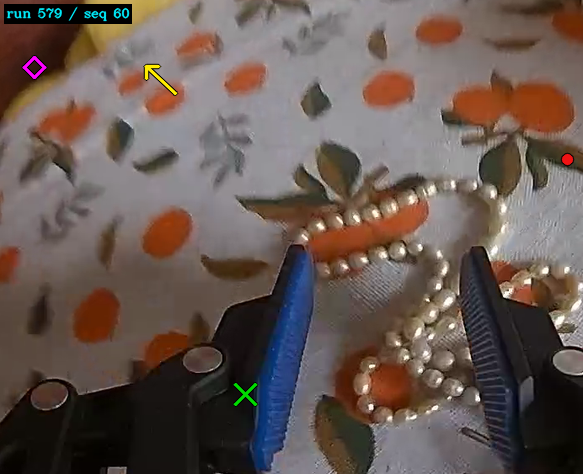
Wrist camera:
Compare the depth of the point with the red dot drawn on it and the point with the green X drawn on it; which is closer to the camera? The point with the green X drawn on it sits closer.
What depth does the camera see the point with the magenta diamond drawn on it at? About 71.9 cm.
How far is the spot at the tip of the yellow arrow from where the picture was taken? It's roughly 25.4 cm from the lens.
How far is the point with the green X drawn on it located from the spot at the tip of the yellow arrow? About 22.1 cm.
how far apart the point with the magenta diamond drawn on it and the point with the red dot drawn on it I get 79.0 cm.
